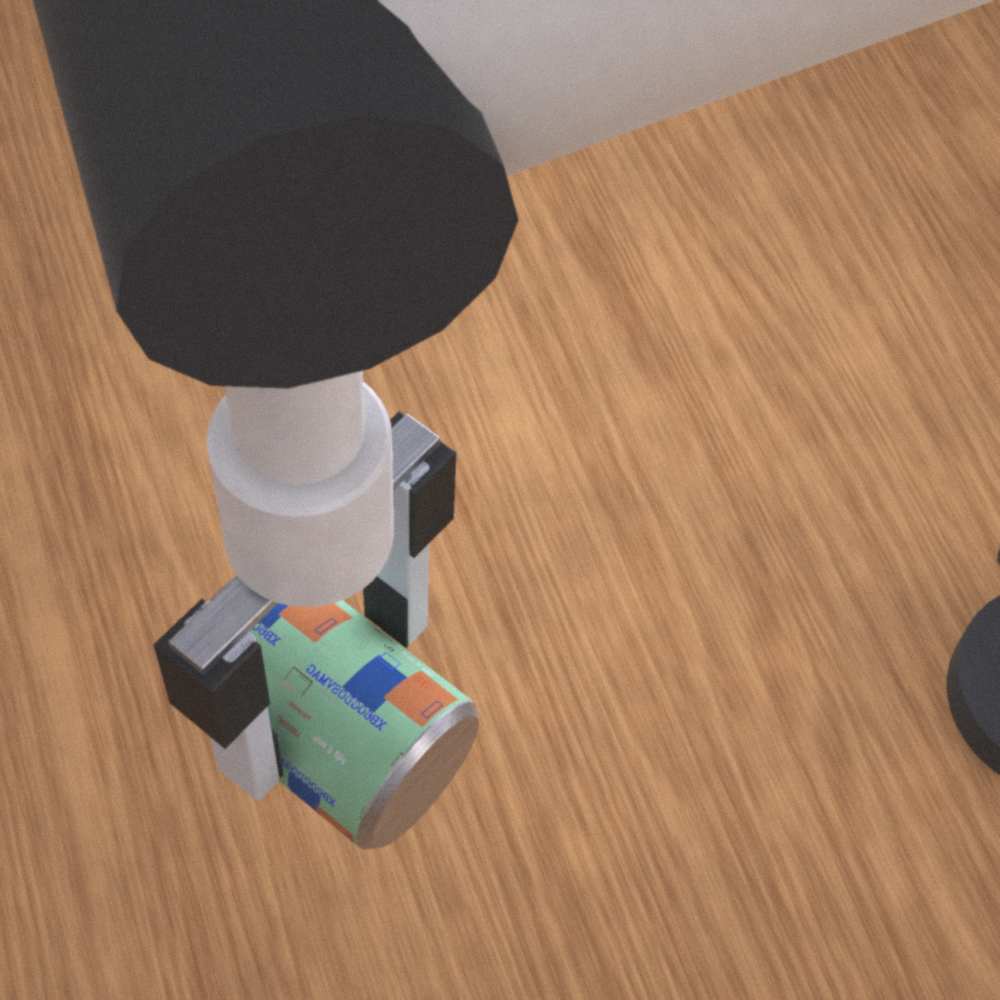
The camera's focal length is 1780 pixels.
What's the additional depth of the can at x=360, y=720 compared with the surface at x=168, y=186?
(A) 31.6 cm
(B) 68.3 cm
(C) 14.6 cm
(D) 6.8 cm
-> (A) 31.6 cm
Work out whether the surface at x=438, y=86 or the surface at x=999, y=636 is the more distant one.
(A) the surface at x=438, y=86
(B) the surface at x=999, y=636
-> (B) the surface at x=999, y=636
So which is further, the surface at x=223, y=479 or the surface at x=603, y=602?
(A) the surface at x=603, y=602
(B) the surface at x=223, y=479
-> (A) the surface at x=603, y=602
